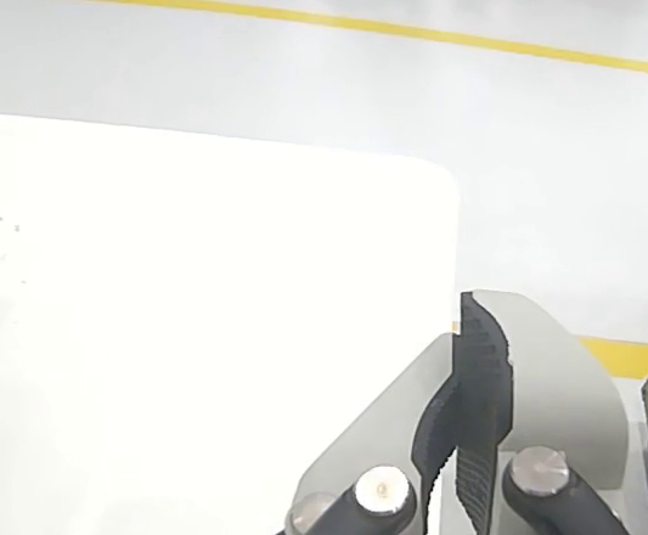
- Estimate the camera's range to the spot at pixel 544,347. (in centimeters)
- 10.1 cm.
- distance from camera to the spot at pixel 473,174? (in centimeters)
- 160.1 cm.
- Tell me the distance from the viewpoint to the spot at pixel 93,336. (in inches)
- 17.5 in.
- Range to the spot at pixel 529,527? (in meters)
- 0.076 m.
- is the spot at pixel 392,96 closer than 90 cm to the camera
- No.
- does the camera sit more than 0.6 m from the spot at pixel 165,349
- No.
